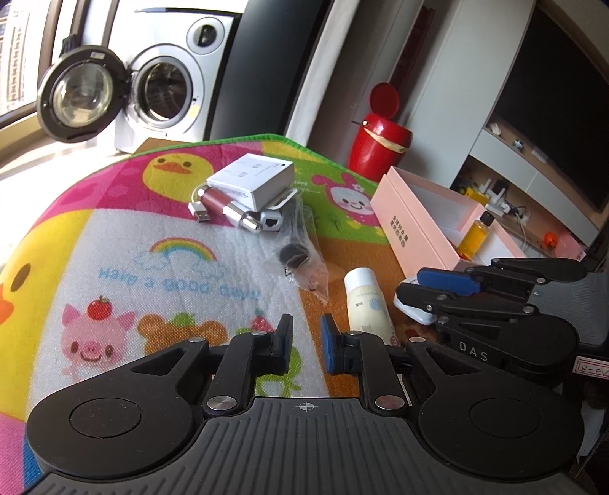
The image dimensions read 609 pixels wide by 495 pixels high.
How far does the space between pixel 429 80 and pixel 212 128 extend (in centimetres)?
122.4

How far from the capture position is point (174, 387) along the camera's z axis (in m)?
0.061

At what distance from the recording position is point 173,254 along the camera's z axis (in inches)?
8.44

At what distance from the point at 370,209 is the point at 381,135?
0.909 m

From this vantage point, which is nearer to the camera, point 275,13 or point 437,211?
point 437,211

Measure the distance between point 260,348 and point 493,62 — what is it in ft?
6.282

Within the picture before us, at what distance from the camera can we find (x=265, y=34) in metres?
0.931

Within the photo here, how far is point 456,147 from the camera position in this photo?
1503mm

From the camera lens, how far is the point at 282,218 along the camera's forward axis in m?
0.277

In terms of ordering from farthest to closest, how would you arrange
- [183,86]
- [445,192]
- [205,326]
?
[183,86], [445,192], [205,326]

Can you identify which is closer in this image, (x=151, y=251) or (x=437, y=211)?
(x=151, y=251)

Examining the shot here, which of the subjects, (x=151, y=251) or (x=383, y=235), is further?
(x=383, y=235)

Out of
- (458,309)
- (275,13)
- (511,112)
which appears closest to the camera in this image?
(458,309)

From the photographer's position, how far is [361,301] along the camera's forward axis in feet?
0.689

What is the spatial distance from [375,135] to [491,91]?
0.924 meters

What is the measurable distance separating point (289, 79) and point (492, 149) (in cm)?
134.3

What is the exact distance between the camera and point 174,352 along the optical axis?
8.0 centimetres

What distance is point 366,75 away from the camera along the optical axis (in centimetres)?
120.3

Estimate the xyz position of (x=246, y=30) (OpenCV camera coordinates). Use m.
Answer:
(-0.252, -0.937, 0.922)

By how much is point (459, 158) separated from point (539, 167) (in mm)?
818

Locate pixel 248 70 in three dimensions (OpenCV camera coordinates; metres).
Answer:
(-0.245, -0.780, 1.037)

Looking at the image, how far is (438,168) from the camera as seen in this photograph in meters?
1.612

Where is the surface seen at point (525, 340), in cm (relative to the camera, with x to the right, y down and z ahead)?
(10.9, 4.4, 10.5)
